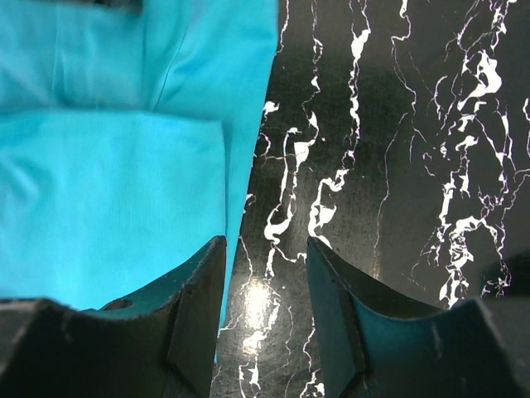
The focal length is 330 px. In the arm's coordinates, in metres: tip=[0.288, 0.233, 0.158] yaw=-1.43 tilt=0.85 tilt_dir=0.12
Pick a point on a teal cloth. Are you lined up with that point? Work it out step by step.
Teal cloth: pixel (131, 111)
Spot straight below the gripper: (262, 220)
Error right in the picture ≈ -0.110 m
Error up in the picture ≈ 0.093 m
Picture right, in the arm's axes = (cos(yaw), sin(yaw)) = (cos(-1.43), sin(-1.43)) = (0.140, -0.990)
Picture up, in the arm's axes = (-sin(yaw), cos(yaw)) = (0.990, 0.140)
Move = error right * picture right + error up * picture up = -0.110 * (0.140, -0.990) + 0.093 * (0.990, 0.140) = (0.077, 0.122) m
New position = tip + move = (0.288, 0.233) + (0.077, 0.122) = (0.365, 0.355) m
Distance to move = sqrt(0.077^2 + 0.122^2) = 0.144 m
Lined up (within 0.02 m)? 0.144 >= 0.02, so no
